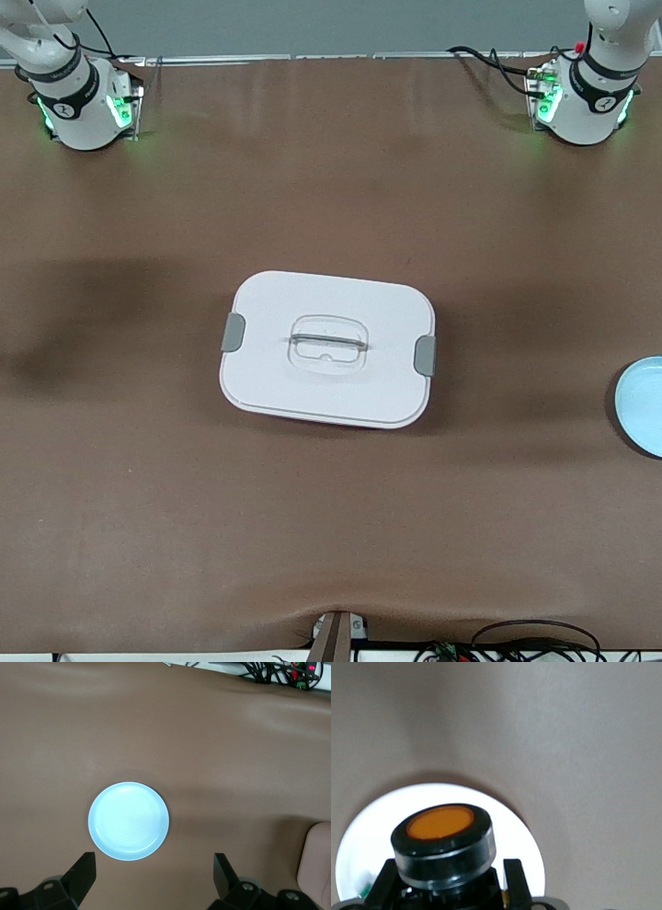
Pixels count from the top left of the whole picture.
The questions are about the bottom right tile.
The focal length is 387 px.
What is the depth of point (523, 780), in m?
0.333
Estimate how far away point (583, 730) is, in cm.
32.3
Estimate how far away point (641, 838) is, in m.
0.344
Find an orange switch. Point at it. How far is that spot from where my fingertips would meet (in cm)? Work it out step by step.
Where the fingertips would meet: at (453, 877), depth ≈ 16.4 cm
Orange switch: at (444, 846), depth ≈ 11.9 cm
Forward = object depth - fingertip depth = 11.9 - 16.4 = -4.5 cm
Right of the fingertips ≈ 0.0 cm
Down from the fingertips ≈ -2.6 cm
Distance = sqrt(forward^2 + right^2 + down^2) = sqrt((-4.5)^2 + 0.0^2 + (-2.6)^2) = 5.2 cm
